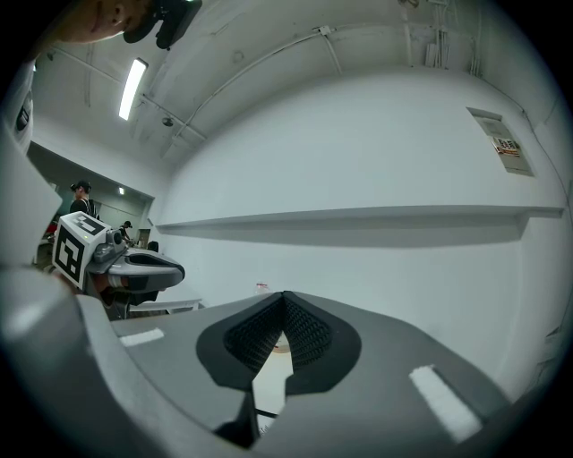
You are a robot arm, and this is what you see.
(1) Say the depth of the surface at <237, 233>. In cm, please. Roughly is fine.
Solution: Close to 113 centimetres.
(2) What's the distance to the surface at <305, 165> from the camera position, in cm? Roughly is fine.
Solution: I'd estimate 73 centimetres.
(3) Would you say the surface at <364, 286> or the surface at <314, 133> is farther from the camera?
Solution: The surface at <314, 133> is farther.
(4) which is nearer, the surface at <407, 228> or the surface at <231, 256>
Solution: Closer: the surface at <407, 228>
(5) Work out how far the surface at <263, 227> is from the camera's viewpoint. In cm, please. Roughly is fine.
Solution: Around 99 centimetres.
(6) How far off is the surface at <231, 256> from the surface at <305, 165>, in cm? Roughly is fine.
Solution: Estimated: 92 centimetres.
